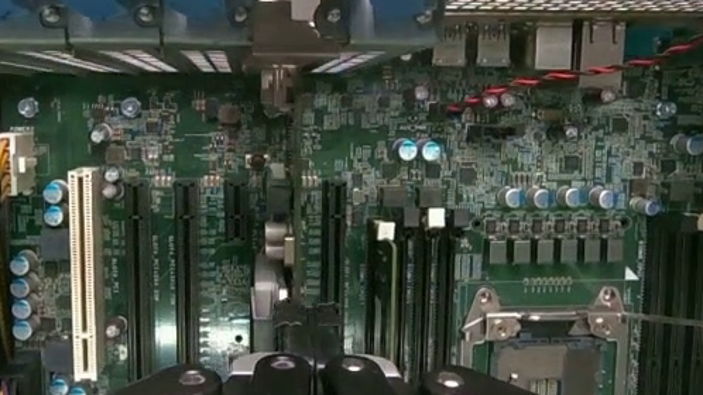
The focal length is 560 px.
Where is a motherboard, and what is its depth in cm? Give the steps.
Pixel: (475, 236)
Edges: (10, 214), (651, 229)
Span in the image = √((651 − 10)² + (229 − 214)²) = 641 px
Actual span ≈ 27.7 cm
Depth = focal length × actual span ÷ span in the image = 560 × 27.7 ÷ 641 = 24.2 cm
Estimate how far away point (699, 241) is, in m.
0.240
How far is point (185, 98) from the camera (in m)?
0.230
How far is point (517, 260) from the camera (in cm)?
23.4
